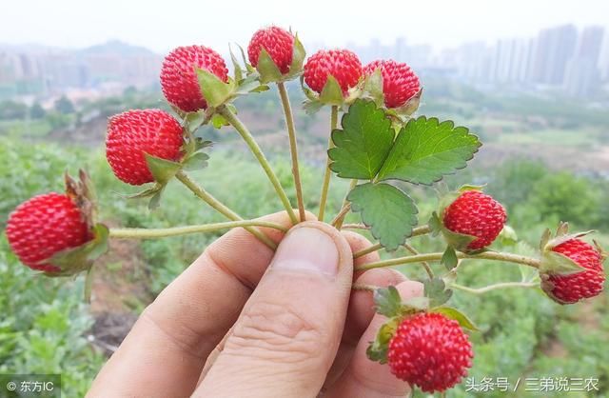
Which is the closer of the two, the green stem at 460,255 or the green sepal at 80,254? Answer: the green sepal
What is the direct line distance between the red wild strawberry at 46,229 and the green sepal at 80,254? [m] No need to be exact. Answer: approximately 0.01 m
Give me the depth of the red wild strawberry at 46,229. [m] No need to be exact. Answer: approximately 0.17 m
